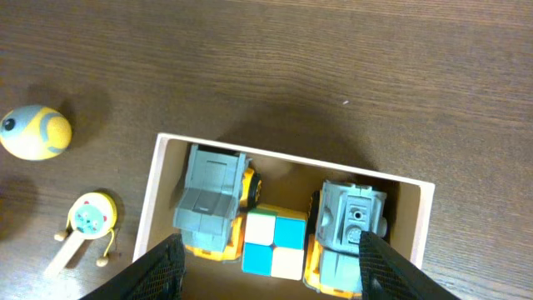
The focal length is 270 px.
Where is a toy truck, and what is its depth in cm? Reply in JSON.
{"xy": [222, 182], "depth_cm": 22.4}
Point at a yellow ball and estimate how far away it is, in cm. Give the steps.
Pixel: (36, 130)
Edges: (35, 105), (35, 160)
Apparent size = 160 - 105 = 55 px
Real size: about 5.7 cm
Depth = focal length * real size / apparent size = 270 * 5.7 / 55 = 28.0 cm
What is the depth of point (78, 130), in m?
0.316
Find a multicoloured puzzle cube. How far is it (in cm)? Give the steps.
Pixel: (275, 234)
Edges: (244, 237), (304, 245)
Apparent size = sqrt((304 - 244)^2 + (245 - 237)^2) = 61 px
Real size: about 5.1 cm
Depth = focal length * real size / apparent size = 270 * 5.1 / 61 = 22.6 cm
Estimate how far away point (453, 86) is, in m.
0.266
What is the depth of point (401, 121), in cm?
27.0
